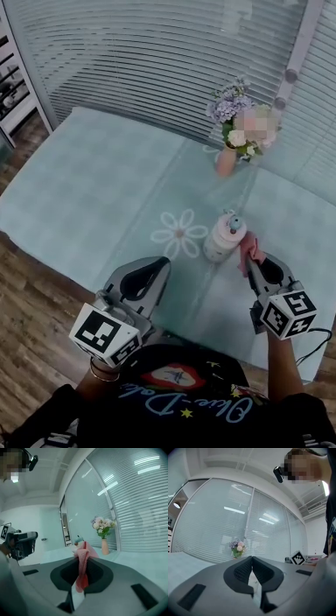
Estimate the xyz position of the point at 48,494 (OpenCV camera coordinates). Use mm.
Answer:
(-1670, -1799, 1728)

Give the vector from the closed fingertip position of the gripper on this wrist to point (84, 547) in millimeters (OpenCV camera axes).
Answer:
(11, -16, 11)

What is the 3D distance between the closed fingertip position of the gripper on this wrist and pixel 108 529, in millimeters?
300

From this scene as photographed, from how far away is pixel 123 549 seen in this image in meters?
0.339

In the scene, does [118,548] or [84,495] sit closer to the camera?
[118,548]

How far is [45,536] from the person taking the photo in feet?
5.330

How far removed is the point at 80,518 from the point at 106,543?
0.581m

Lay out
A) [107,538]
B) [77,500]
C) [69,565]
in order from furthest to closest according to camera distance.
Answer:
[77,500] → [107,538] → [69,565]

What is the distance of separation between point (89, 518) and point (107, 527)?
358mm

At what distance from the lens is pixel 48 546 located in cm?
166.9

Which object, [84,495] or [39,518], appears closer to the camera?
[84,495]

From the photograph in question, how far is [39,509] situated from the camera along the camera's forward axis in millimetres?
1487

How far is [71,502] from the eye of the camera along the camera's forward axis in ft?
3.235

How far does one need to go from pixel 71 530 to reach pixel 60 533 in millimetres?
1096

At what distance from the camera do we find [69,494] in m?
1.030

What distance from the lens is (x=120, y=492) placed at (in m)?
0.283

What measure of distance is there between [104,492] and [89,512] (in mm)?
292

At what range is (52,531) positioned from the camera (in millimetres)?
1785

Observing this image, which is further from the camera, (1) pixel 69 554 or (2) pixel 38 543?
(2) pixel 38 543

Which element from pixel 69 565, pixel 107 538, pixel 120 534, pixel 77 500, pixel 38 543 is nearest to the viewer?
pixel 69 565

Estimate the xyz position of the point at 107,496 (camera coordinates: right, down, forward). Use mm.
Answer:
(218, -320, 369)

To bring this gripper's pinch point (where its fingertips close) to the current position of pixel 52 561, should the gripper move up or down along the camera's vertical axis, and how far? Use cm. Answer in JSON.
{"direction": "down", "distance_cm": 21.9}

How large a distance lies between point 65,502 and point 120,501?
138.3 cm

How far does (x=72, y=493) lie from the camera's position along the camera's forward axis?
885mm

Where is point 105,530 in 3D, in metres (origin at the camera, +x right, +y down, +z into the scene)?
(0.145, -0.008, 0.325)

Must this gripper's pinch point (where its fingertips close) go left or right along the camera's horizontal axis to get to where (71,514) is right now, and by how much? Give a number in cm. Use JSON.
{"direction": "left", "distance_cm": 26.4}

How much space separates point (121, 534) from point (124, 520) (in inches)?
4.63
